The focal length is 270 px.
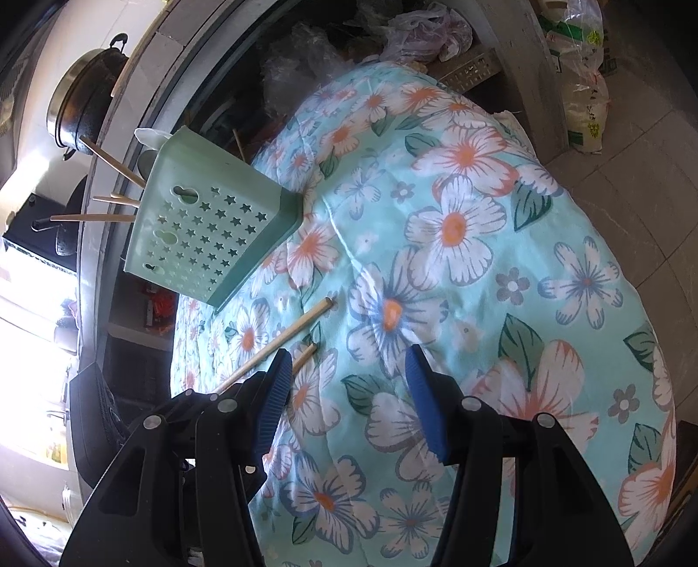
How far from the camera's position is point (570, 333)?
0.086 metres

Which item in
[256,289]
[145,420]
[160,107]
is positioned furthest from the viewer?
[160,107]

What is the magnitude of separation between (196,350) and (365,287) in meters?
0.297

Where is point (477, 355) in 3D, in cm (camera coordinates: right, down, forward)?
(6.2, 3.2, 11.3)

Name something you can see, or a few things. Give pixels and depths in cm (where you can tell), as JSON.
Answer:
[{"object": "chopsticks", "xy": [306, 323], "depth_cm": 18.3}, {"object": "black pot", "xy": [83, 105]}]

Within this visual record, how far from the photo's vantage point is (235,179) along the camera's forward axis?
0.198 metres

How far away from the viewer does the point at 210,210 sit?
206 millimetres

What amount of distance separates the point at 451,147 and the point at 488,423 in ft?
0.544

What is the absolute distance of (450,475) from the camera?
9.8cm

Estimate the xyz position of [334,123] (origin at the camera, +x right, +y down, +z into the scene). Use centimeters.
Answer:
(-1.2, -18.0, 25.4)

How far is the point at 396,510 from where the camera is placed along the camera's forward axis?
0.102m

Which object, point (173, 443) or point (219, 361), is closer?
point (173, 443)

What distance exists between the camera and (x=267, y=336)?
0.216 metres

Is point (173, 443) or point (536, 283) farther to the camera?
point (536, 283)

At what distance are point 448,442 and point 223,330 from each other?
0.262 metres

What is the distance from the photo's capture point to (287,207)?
23.2 centimetres

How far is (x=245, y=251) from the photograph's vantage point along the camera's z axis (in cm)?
25.0

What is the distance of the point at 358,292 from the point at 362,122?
0.175 m
